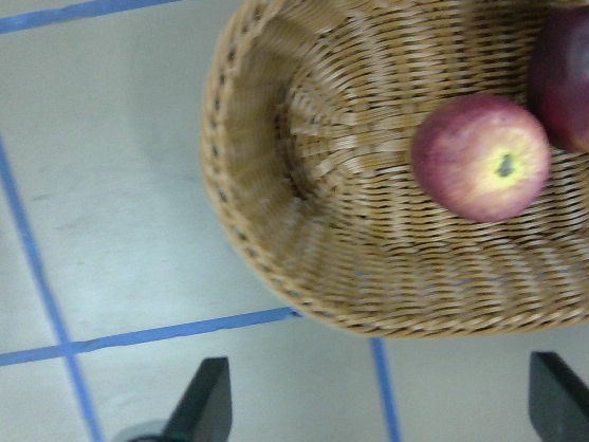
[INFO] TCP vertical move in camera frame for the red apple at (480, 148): up
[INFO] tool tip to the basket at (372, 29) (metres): 0.23
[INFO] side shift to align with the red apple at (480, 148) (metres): right: 0.06
